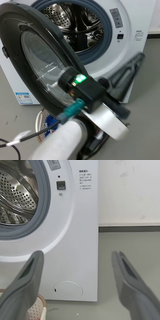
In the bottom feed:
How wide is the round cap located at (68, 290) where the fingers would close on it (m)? 0.112 m
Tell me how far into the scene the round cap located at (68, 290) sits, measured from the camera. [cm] 66.1 cm
